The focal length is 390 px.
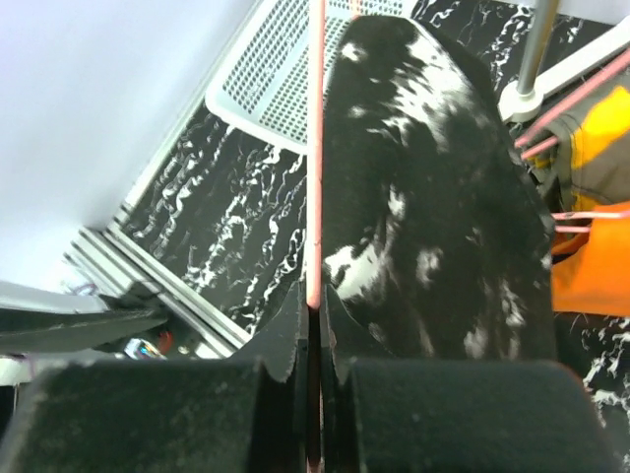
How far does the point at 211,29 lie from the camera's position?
2.801 feet

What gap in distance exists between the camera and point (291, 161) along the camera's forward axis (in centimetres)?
70.4

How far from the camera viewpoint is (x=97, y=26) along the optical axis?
67.7 centimetres

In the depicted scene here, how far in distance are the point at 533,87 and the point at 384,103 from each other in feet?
1.494

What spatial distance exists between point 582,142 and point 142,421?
1.284 ft

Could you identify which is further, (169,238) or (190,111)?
(190,111)

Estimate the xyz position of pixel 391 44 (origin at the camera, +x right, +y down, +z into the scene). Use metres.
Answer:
(0.039, -0.106, 0.207)

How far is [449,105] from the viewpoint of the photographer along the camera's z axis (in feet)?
0.691

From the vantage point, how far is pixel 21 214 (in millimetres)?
728

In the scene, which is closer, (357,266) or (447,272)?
(357,266)

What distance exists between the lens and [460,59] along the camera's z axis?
0.220 metres

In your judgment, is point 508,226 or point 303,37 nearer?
point 508,226

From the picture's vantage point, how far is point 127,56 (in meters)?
0.741

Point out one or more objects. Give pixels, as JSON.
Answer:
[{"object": "thin pink wire hanger", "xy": [317, 148]}]

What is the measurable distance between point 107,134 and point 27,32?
0.213 meters

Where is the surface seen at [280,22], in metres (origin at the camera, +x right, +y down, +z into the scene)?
(-0.072, -0.404, 0.708)

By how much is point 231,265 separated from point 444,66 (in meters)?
0.546

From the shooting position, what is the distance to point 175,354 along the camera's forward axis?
2.224ft
